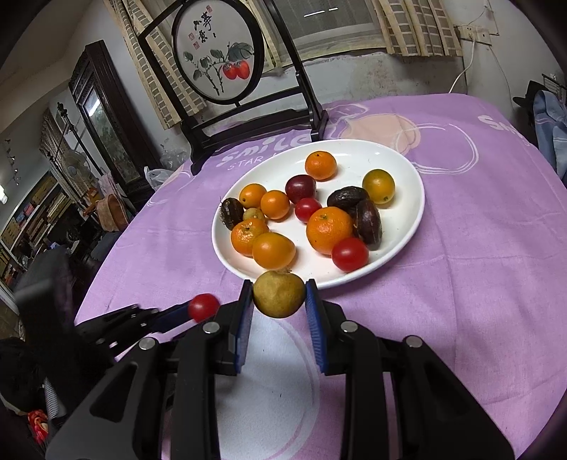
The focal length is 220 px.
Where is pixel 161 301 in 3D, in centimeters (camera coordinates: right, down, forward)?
(-16.6, 9.8, 26.0)

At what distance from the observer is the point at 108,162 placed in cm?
139.6

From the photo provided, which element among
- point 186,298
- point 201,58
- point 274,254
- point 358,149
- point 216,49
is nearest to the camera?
point 274,254

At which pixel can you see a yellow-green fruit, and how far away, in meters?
(279, 293), 0.108 meters

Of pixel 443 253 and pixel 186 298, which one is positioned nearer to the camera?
pixel 443 253

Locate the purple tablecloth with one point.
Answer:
[478,247]

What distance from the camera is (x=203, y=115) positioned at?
1.150m

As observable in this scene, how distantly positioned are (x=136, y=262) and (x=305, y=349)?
352 mm

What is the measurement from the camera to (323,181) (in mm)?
297

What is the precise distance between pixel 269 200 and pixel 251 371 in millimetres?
186

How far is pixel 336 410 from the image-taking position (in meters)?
0.115

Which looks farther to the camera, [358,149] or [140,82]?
[140,82]

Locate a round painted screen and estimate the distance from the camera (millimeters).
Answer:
(217, 53), 339 millimeters

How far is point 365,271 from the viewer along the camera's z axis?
6.03 inches

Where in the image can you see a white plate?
[408,159]

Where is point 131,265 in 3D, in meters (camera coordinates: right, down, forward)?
(-0.292, 0.067, 0.349)

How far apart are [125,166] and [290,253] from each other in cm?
181.3

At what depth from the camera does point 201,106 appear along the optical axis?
1017 mm

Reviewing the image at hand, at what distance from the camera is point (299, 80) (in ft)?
1.145

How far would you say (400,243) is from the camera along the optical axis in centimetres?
15.6

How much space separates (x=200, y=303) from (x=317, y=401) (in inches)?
4.98
